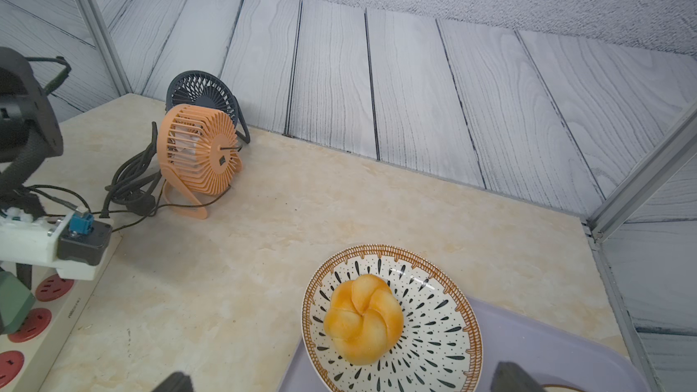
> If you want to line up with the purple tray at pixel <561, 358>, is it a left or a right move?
Right
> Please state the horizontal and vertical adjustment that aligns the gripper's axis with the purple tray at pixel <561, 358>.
Right 27.2 centimetres, down 19.5 centimetres
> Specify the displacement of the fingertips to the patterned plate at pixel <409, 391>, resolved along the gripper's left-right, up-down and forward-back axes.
Right 8.1 centimetres, down 18.7 centimetres, forward 12.0 centimetres
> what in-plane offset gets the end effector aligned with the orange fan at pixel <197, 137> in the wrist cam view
Left 18.9 centimetres, up 0.6 centimetres
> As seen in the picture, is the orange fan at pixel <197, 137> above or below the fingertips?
Above
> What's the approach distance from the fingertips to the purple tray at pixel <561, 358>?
16.3 centimetres
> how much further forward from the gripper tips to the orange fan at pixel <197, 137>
33.8 centimetres
